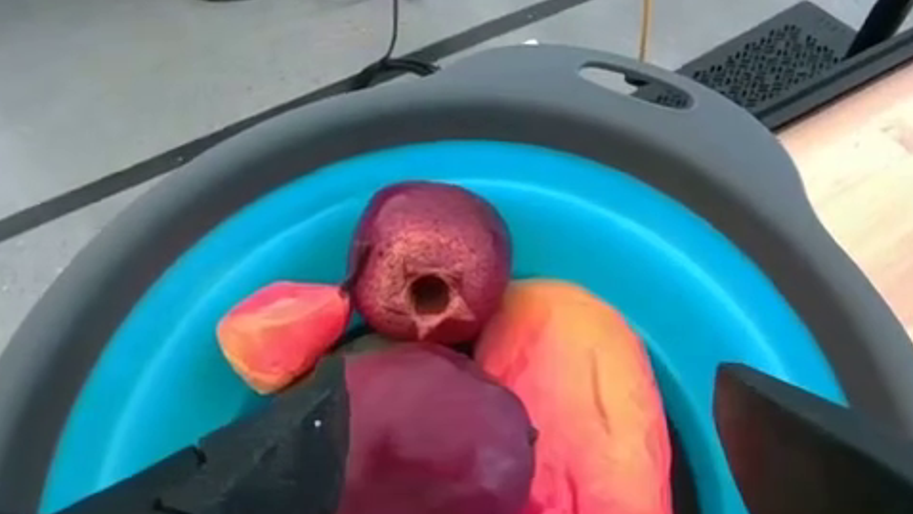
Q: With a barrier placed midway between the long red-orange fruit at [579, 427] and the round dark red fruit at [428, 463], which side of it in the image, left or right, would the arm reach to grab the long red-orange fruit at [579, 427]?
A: right
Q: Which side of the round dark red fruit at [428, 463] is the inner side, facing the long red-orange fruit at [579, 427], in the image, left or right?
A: right
